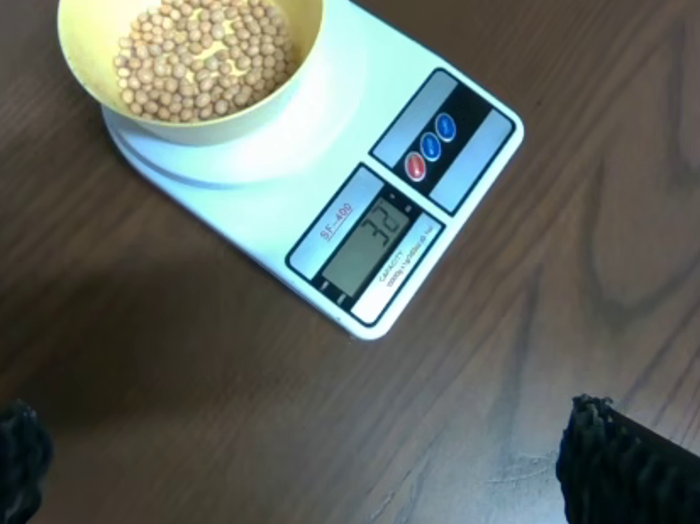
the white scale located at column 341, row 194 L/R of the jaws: right
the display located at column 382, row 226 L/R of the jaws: right
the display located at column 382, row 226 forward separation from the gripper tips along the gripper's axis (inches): 7
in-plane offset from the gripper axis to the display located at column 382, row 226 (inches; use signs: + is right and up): 1, -2
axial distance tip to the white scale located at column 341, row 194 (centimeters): 19
